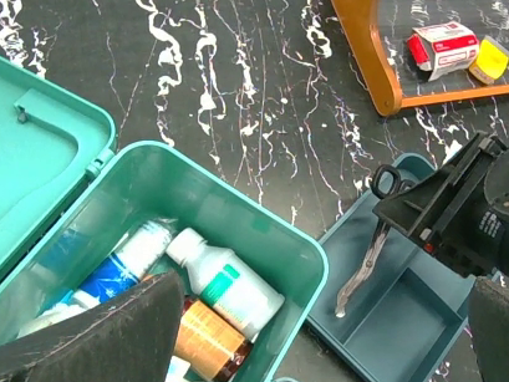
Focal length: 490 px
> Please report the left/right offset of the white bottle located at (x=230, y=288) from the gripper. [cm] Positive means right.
-7.5
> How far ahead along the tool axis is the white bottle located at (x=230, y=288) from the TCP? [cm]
12.4
